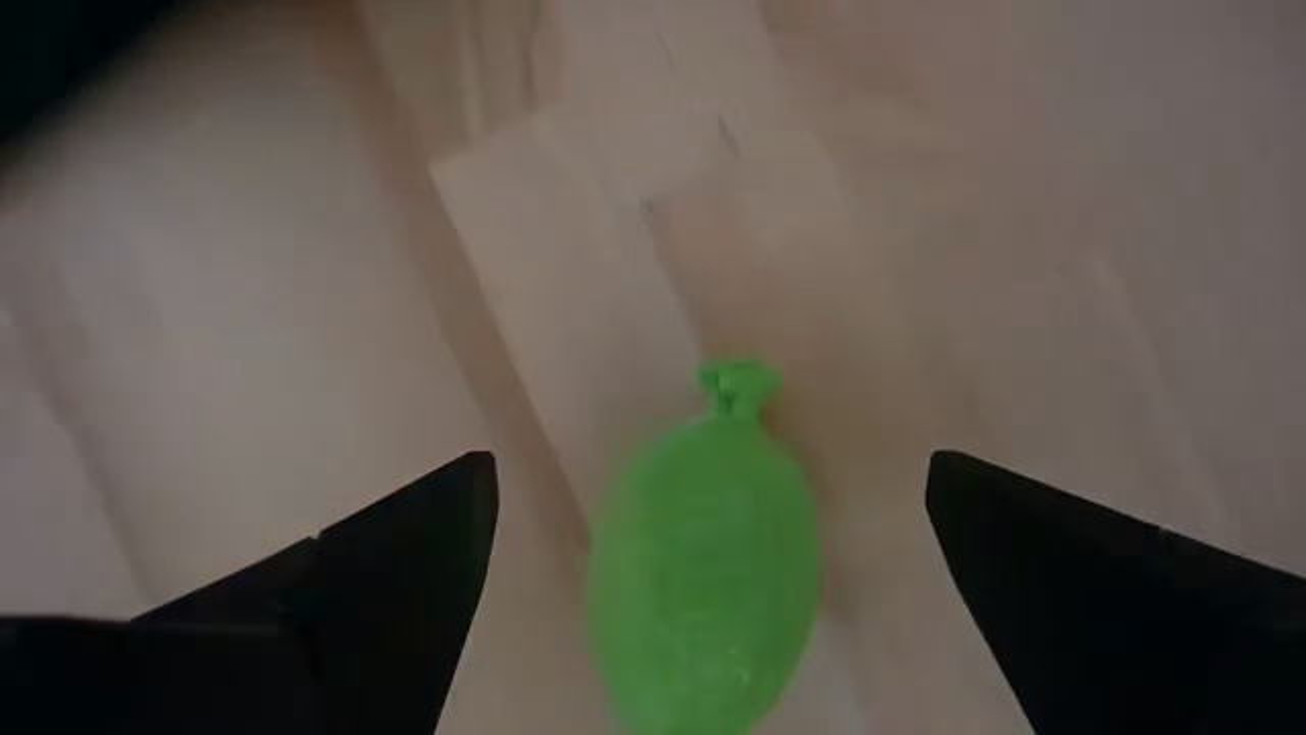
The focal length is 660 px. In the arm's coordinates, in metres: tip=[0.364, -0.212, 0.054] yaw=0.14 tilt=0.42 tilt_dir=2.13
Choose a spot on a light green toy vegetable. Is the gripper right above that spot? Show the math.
Light green toy vegetable: pixel (702, 562)
Spot straight below the gripper: (732, 467)
Gap right in the picture ≈ -0.006 m
Gap up in the picture ≈ -0.018 m
Picture right, in the arm's axes = (cos(yaw), sin(yaw)) = (cos(0.14), sin(0.14)) = (0.990, 0.140)
Picture up, in the arm's axes = (-sin(yaw), cos(yaw)) = (-0.140, 0.990)
Move = gap right * picture right + gap up * picture up = -0.006 * (0.990, 0.140) + (-0.018) * (-0.140, 0.990) = (-0.003, -0.019) m
Target = tip + move = (0.364, -0.212) + (-0.003, -0.019) = (0.361, -0.231) m
Length of the move = sqrt((-0.003)^2 + (-0.019)^2) = 0.019 m
Lined up (within 0.02 m)? 0.019 < 0.02, so yes
